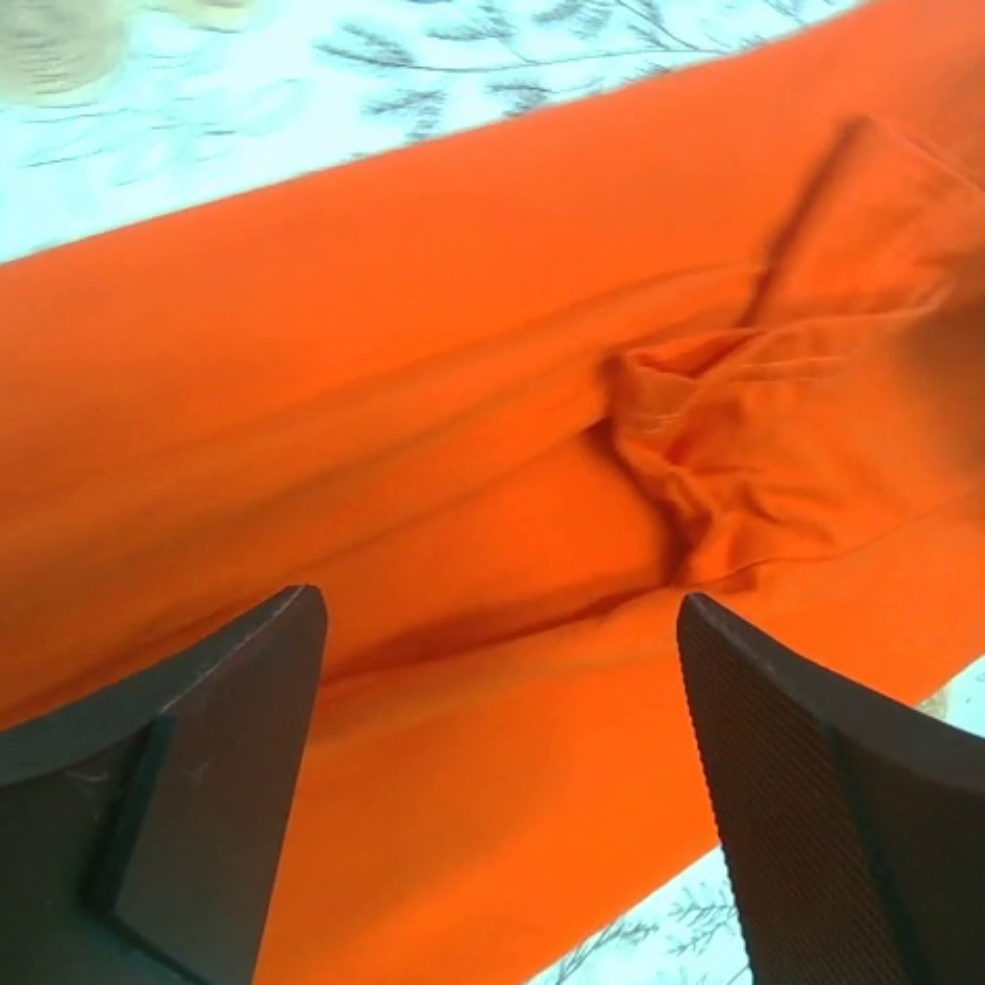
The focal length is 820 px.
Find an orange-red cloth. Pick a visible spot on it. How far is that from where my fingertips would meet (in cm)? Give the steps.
Where the fingertips would meet: at (494, 606), depth ≈ 14.9 cm
Orange-red cloth: at (515, 384), depth ≈ 20.2 cm
Forward = object depth - fingertip depth = 20.2 - 14.9 = 5.3 cm
Right of the fingertips ≈ 0.5 cm
Down from the fingertips ≈ -4.8 cm
Straight-line distance = sqrt(forward^2 + right^2 + down^2) = sqrt(5.3^2 + 0.5^2 + (-4.8)^2) = 7.2 cm
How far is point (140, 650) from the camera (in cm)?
17.7
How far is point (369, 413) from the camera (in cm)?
18.7
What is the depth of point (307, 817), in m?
0.19
